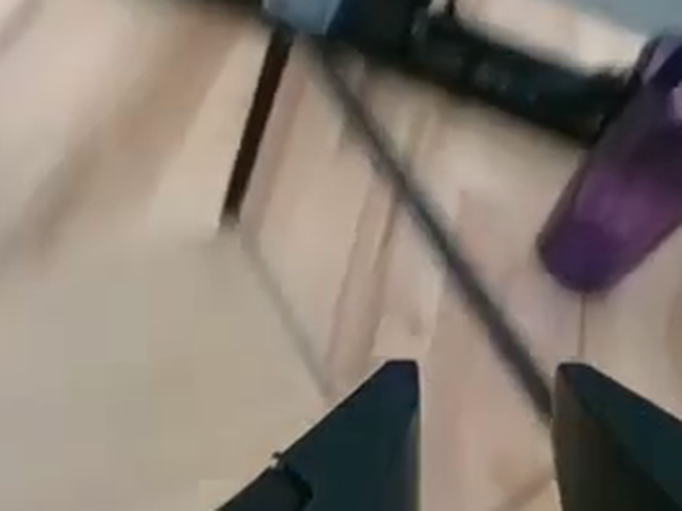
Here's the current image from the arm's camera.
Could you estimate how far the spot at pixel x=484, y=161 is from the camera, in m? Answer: Maybe 0.579 m.
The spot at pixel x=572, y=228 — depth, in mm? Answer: It's 512 mm away.
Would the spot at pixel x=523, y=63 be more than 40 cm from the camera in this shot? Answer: Yes
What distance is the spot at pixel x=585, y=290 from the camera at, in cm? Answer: It's roughly 53.3 cm from the lens.
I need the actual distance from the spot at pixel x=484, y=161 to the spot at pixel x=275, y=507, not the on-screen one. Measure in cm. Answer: Best guess: 53.0 cm.
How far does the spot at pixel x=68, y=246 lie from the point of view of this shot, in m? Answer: Maybe 0.452 m.
